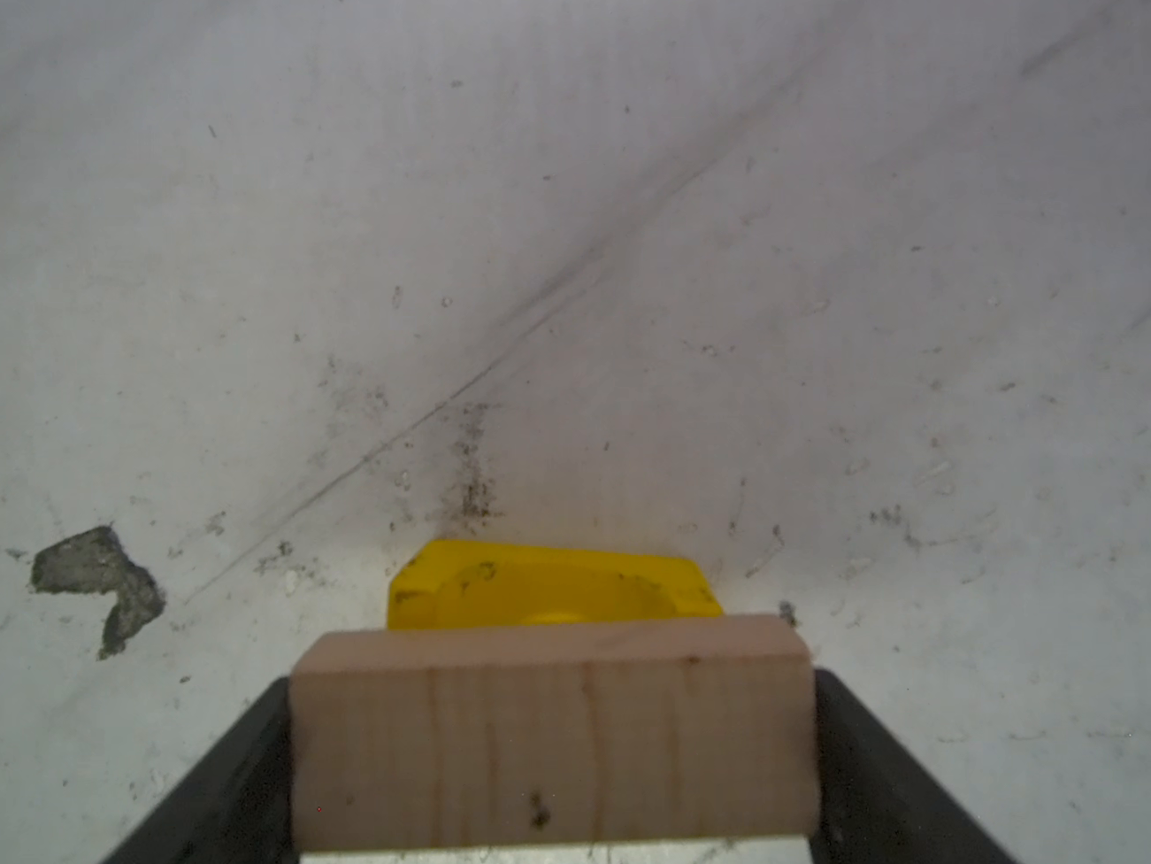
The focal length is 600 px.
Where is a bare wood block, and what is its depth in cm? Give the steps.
Position in the image: (567, 731)
Edges: (293, 743), (814, 723)
Apparent size = sqrt((814 - 293)^2 + (743 - 723)^2) = 521 px
True size ≈ 6.9 cm
Depth = focal length * true size / apparent size = 600 * 6.9 / 521 = 7.9 cm
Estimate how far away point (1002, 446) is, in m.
0.12
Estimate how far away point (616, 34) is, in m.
0.13
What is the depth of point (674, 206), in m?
0.13
